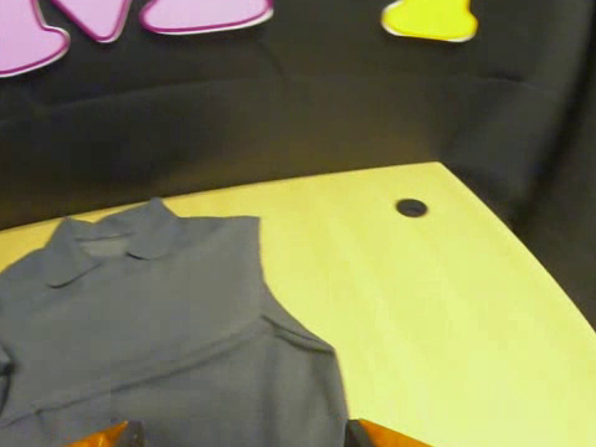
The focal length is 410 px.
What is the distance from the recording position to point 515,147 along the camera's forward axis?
727 millimetres

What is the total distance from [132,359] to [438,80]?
643mm

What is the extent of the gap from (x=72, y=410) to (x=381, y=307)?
38.1 cm

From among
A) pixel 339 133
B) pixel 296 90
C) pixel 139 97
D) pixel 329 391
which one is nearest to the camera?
pixel 329 391

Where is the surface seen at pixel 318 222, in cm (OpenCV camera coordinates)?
(3.2, -0.1, 61.6)

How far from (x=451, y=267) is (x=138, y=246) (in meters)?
0.455

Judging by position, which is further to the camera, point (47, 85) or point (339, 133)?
point (339, 133)

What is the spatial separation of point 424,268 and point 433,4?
0.430 metres

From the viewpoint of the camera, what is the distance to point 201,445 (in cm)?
30.9

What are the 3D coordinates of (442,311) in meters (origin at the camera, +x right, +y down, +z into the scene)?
(0.182, 0.117, 0.460)

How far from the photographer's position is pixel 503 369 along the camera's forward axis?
382 millimetres

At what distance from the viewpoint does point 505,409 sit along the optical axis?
338 millimetres

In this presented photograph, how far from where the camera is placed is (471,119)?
68.4 cm

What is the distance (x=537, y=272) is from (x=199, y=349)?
0.482m

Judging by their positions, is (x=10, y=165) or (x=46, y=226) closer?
(x=10, y=165)

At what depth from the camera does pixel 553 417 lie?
319 mm

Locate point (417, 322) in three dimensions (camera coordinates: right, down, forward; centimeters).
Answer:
(14.7, 12.9, 44.8)

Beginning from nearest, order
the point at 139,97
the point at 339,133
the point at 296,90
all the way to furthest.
the point at 139,97 < the point at 296,90 < the point at 339,133

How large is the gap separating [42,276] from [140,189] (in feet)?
0.758

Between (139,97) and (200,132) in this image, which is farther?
(200,132)

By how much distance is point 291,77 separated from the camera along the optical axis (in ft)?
1.742

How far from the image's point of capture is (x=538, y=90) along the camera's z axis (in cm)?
64.9

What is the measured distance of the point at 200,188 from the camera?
66.8cm
